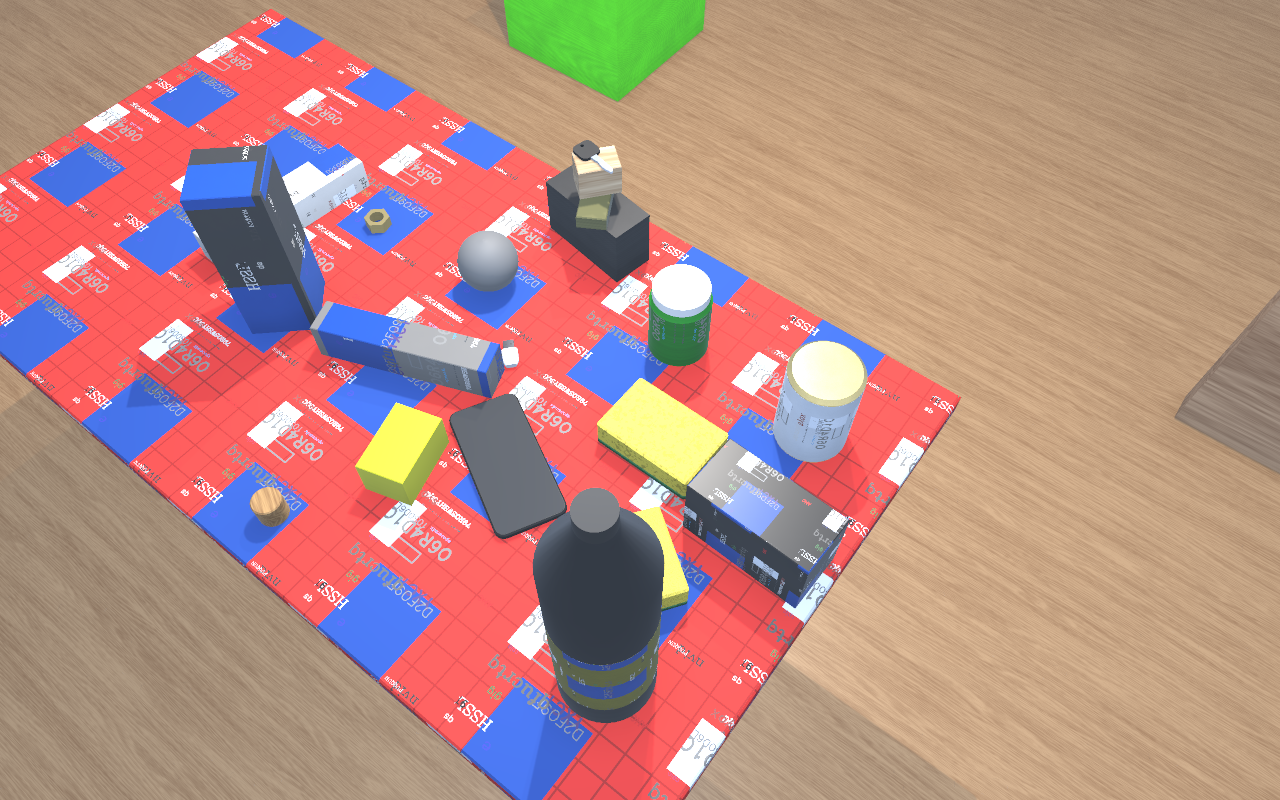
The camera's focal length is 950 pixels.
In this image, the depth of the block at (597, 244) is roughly 1049 mm.
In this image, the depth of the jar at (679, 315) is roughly 931 mm.
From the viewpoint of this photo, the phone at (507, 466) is 928 mm away.
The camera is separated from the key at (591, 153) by 996 mm.
